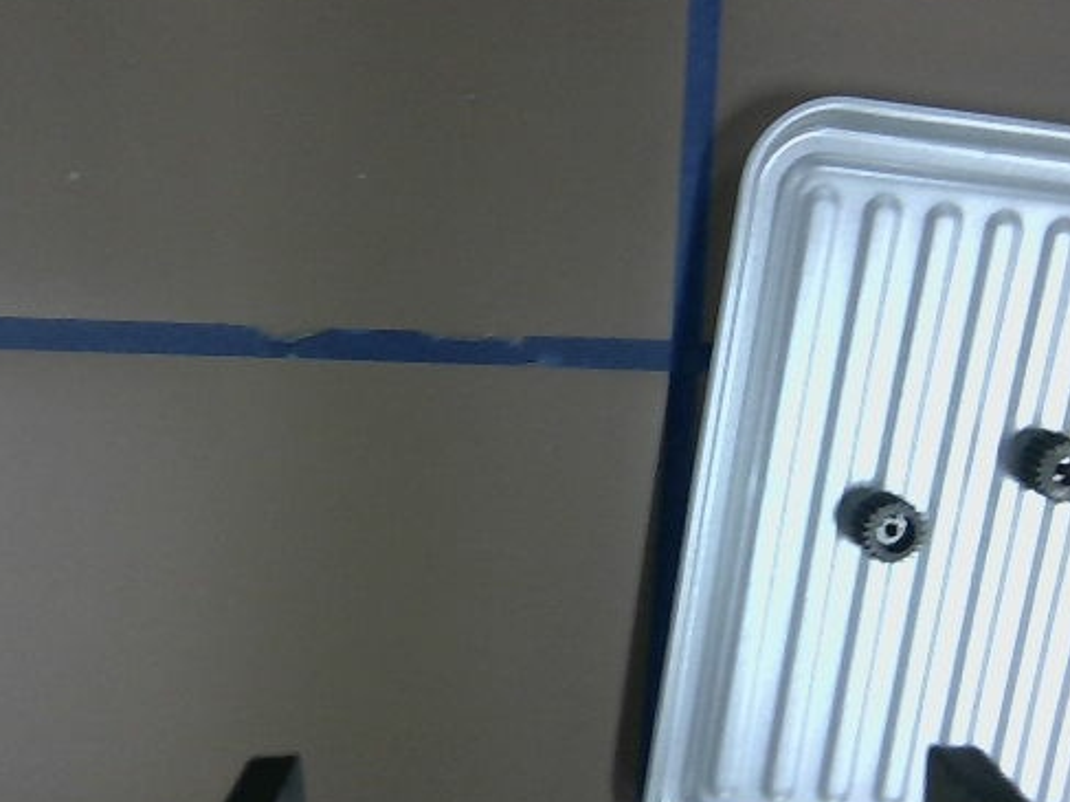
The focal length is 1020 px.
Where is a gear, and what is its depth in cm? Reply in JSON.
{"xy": [1051, 462], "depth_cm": 32.6}
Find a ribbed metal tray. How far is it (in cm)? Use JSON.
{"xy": [954, 284], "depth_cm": 32.6}
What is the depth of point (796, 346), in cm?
32.6
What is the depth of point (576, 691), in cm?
34.3
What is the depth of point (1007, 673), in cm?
35.1
